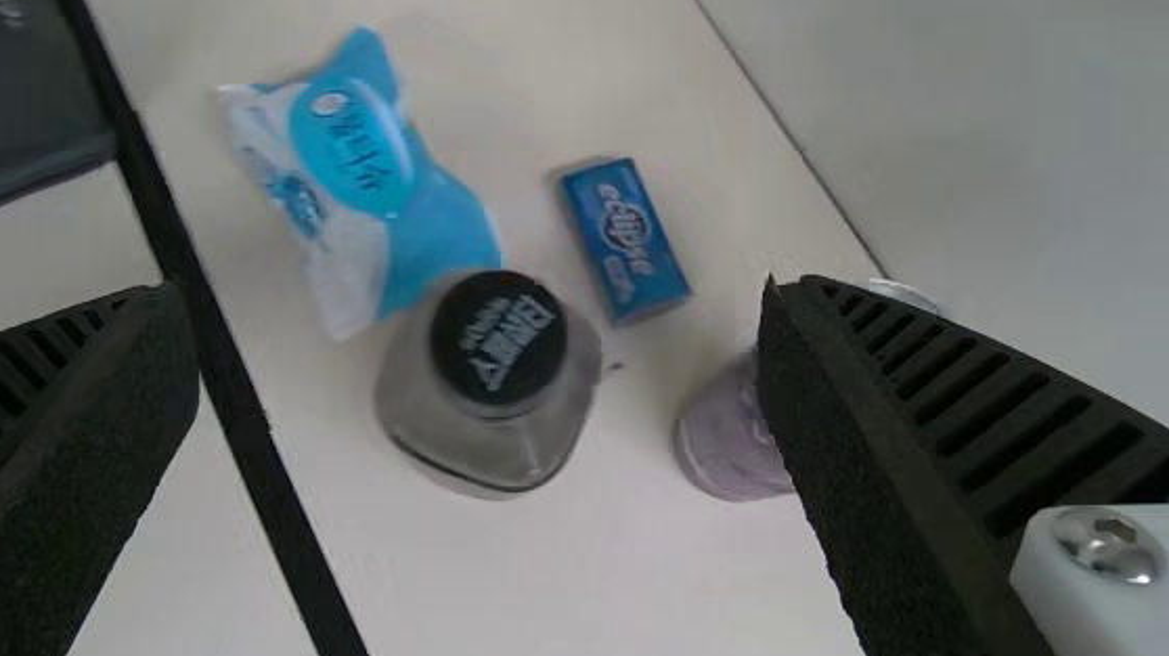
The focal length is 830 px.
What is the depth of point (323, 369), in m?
0.380
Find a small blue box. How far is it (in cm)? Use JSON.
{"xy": [633, 267], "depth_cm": 39.2}
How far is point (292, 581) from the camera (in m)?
0.348
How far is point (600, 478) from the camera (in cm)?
37.6
